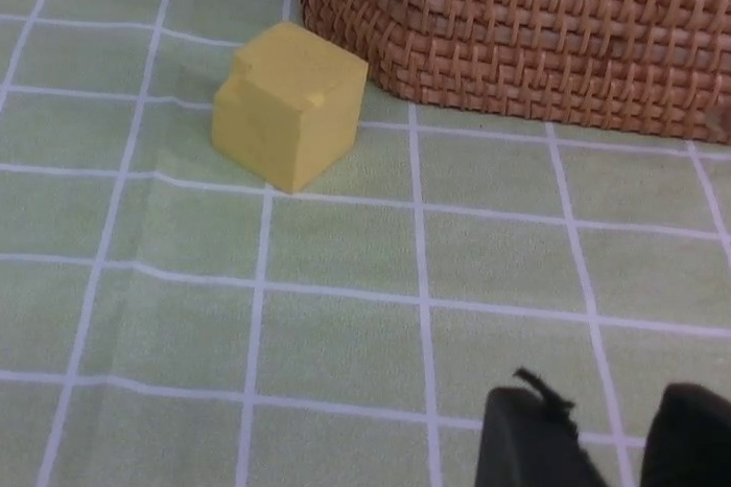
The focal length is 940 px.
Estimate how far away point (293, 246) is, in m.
0.287
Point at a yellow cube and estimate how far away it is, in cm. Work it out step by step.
Pixel: (290, 105)
Edge pixels: (255, 173), (324, 40)
Size in the image = √((324 - 255)² + (173 - 40)²) = 150 px
Actual size ≈ 4.7 cm
Depth = focal length × actual size / size in the image = 940 × 4.7 / 150 = 29.5 cm
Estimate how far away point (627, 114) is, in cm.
32.6
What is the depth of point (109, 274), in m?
0.274
